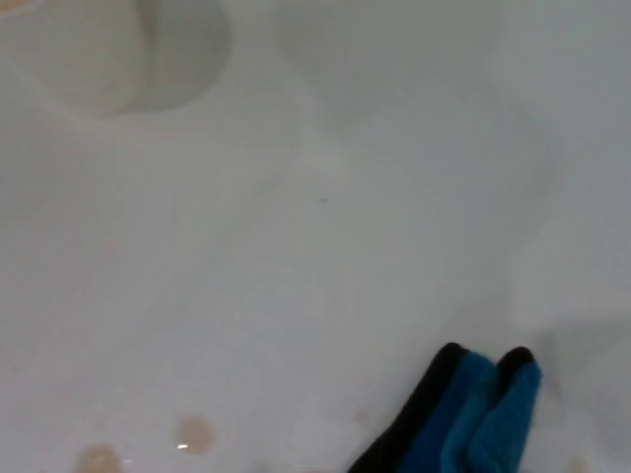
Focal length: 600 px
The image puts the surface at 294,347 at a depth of 0.237 m.
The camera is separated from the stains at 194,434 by 0.230 m.
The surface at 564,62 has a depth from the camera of 0.255 m.
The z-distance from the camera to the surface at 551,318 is 0.234 m.
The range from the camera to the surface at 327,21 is 0.269 m.
